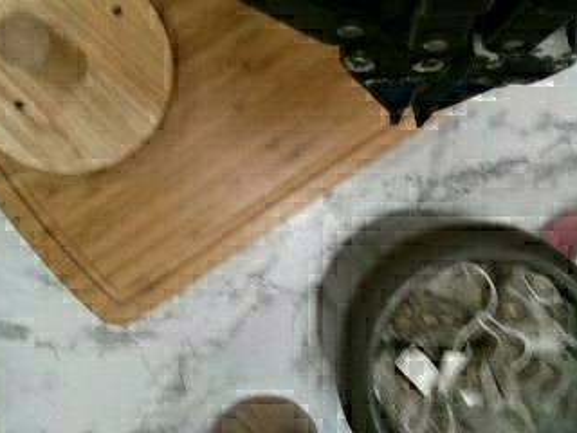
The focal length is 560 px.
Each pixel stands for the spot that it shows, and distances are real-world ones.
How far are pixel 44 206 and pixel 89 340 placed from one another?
0.106m

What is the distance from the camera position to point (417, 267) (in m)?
0.297

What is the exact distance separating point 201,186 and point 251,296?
94 mm

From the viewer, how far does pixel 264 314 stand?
434mm

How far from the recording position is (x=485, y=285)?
0.291 m

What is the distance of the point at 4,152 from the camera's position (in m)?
0.406

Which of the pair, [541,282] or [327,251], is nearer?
[541,282]

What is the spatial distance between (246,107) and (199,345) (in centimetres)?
18.5

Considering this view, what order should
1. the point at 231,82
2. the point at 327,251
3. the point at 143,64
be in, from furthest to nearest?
1. the point at 327,251
2. the point at 231,82
3. the point at 143,64

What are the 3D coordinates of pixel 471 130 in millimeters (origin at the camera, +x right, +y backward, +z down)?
(145, -434, -68)

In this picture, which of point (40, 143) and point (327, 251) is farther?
point (327, 251)

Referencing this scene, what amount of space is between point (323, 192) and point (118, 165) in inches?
5.95

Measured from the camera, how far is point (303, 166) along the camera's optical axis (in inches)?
16.33

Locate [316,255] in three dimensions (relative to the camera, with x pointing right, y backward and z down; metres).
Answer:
(0.022, -0.434, 0.030)

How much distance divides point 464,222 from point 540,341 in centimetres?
7.5

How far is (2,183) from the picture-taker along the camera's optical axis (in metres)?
0.408

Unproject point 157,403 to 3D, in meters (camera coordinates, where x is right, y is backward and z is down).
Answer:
(-0.100, -0.435, 0.144)

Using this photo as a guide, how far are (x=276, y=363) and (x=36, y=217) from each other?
0.208m

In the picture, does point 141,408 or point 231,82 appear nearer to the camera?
point 231,82

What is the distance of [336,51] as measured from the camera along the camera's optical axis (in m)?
0.410

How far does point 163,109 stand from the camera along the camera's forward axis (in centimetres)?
38.2

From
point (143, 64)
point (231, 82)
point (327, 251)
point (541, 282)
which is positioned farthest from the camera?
point (327, 251)

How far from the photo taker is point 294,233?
0.432 m
